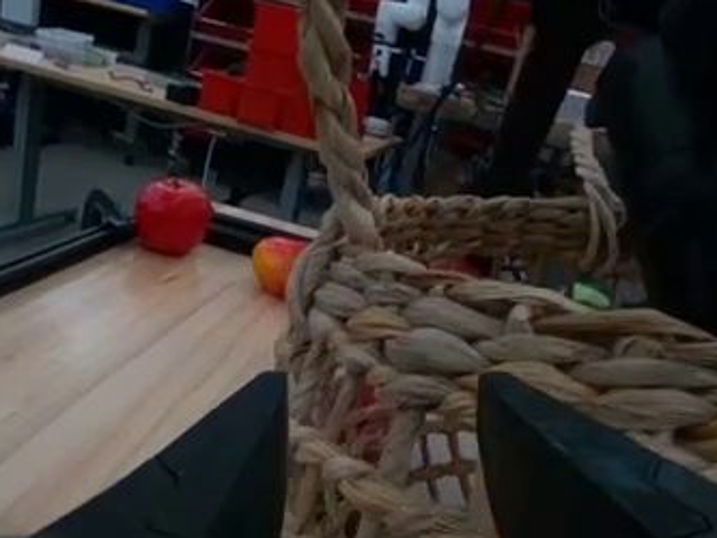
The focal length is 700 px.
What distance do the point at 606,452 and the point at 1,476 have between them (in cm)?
35.6

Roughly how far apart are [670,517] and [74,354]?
0.483 meters

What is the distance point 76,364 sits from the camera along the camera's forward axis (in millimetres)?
474

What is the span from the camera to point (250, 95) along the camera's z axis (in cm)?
218.9

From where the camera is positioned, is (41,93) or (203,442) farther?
(41,93)

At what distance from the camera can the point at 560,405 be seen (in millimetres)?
92

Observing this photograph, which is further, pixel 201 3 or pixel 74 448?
pixel 201 3

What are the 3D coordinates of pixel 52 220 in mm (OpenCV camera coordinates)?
(-1368, -216, 3056)

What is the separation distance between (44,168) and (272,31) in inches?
80.67

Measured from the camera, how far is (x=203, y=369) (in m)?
0.511

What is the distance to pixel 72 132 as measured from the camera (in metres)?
3.890

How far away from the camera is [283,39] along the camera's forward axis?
83.61 inches

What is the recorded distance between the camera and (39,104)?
110.19 inches

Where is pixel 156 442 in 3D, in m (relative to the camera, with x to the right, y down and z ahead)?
(-0.122, 0.104, 0.411)

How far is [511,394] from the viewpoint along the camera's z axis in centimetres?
9.7

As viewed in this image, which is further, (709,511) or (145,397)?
(145,397)

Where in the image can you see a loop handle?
[328,44]
